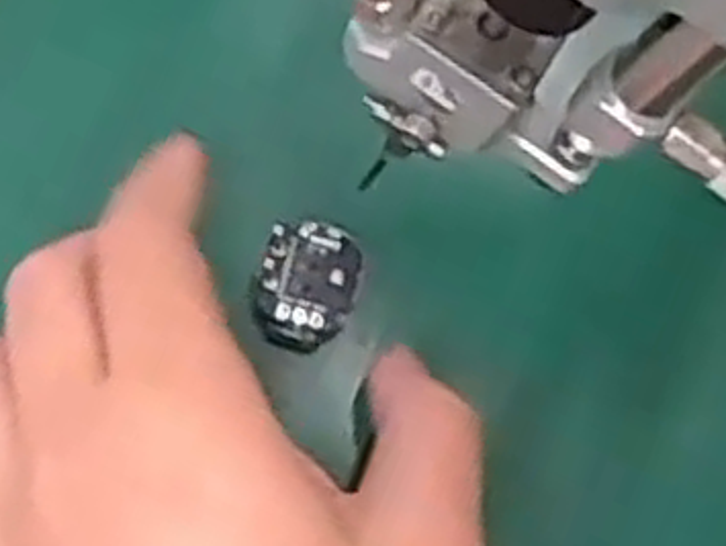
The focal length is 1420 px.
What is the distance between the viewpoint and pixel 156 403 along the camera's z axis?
25.9 cm

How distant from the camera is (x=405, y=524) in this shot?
273 mm

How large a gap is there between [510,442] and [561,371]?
2.3 cm

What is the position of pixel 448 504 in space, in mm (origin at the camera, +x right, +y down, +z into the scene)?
(16, 44, 283)

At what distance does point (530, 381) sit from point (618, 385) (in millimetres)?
22

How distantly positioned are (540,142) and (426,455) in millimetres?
69

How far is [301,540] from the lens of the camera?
25.5 centimetres

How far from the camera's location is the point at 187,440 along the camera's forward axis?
257mm

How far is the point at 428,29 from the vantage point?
245 millimetres

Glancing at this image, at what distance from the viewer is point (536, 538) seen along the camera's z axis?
365mm

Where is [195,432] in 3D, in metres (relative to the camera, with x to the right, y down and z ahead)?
(-0.031, 0.029, 0.259)

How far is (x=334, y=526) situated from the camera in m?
0.265

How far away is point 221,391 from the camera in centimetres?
26.9

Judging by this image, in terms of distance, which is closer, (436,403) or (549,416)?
(436,403)

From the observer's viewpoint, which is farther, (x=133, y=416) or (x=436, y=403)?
(x=436, y=403)

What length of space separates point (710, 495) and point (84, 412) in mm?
173

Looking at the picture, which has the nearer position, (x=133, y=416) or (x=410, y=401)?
(x=133, y=416)

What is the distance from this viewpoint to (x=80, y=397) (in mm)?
265

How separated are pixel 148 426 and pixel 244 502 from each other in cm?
2.2

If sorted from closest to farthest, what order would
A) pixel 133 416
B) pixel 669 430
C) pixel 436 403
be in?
pixel 133 416, pixel 436 403, pixel 669 430

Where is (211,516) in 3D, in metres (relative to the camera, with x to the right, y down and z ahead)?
(-0.027, 0.042, 0.250)

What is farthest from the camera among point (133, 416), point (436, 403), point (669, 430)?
point (669, 430)
